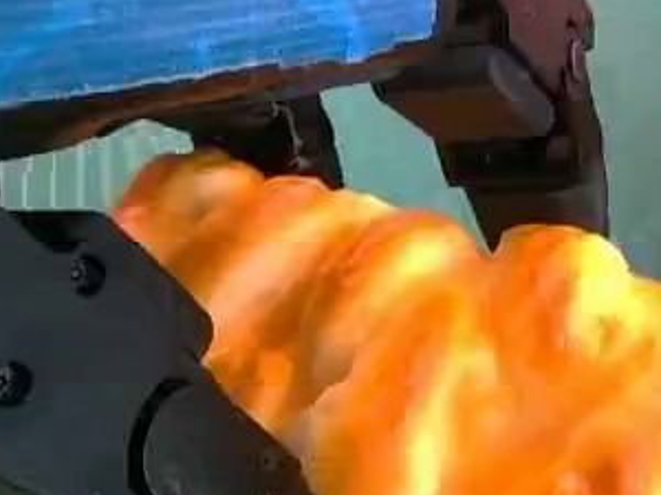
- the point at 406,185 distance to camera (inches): 11.5
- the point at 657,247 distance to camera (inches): 10.2
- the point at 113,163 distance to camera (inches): 12.8
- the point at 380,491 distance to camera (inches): 4.2
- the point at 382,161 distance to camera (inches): 11.9
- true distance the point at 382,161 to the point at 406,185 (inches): 0.6
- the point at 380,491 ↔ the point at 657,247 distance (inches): 7.2
